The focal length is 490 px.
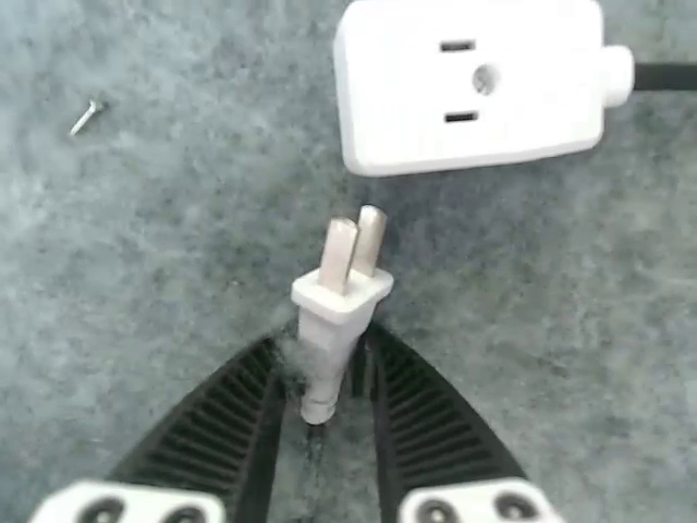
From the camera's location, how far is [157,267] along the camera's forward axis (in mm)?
114

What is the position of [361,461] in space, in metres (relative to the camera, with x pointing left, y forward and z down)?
(0.000, 0.124, 0.050)

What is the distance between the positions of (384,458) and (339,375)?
2.5 cm

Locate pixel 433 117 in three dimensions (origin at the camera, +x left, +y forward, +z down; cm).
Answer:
(-1.3, 8.7, -2.6)

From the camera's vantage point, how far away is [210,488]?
0.081m

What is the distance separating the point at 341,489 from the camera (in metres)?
0.126

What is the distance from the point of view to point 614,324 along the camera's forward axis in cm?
11.6

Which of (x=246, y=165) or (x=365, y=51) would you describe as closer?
(x=365, y=51)

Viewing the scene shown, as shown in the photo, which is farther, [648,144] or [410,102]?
[648,144]

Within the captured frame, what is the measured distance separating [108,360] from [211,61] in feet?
0.242

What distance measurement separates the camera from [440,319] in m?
0.117

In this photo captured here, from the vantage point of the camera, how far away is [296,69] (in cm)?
10.5

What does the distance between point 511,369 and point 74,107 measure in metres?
0.116

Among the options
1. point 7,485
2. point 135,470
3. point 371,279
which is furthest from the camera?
point 7,485

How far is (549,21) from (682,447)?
107 millimetres

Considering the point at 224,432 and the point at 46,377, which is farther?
the point at 46,377

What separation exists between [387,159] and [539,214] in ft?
0.143

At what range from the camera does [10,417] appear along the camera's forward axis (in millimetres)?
122

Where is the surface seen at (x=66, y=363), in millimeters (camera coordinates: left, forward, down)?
(71, 119, 24)

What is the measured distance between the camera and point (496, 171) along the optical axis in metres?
0.110

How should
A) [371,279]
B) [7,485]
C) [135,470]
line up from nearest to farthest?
[135,470] < [371,279] < [7,485]

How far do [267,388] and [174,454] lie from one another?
0.023 m

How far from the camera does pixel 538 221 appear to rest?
0.366ft
